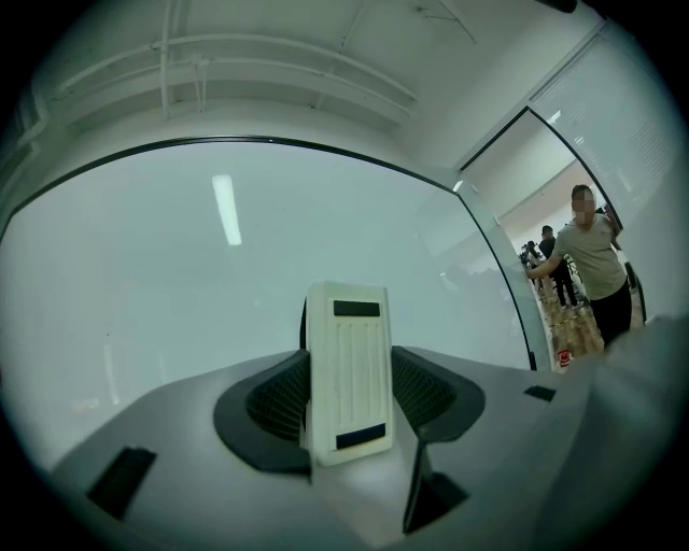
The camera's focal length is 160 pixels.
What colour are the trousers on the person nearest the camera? The trousers are black.
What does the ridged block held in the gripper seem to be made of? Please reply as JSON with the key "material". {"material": "plastic"}
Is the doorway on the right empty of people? No, it isn't.
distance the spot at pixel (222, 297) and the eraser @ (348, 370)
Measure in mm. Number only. 96
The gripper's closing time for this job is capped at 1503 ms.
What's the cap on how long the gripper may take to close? The closing time is capped at 1503 ms.
